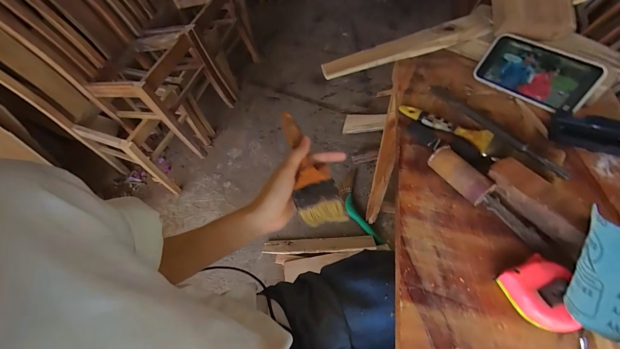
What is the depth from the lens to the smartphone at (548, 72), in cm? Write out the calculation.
Edges: (483, 56), (591, 93)
Real span across the line of sight ≈ 17.9 cm
Span in the image = √((591 - 483)² + (93 - 56)²) = 114 px
Focal length ≈ 270 px
Distance from the camera = focal length × real span / span in the image = 270 × 17.9 / 114 = 42.4 cm
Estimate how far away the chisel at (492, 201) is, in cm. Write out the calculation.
Edges: (433, 152), (548, 248)
Real span across the line of sight ≈ 19.0 cm
Span in the image = √((548 - 433)² + (248 - 152)²) = 150 px
Distance from the camera = focal length × real span / span in the image = 270 × 19.0 / 150 = 34.2 cm
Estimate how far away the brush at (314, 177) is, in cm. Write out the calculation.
Edges: (283, 112), (332, 222)
Real span across the line of sight ≈ 16.5 cm
Span in the image = √((332 - 283)² + (222 - 112)²) = 120 px
Distance from the camera = focal length × real span / span in the image = 270 × 16.5 / 120 = 37.1 cm
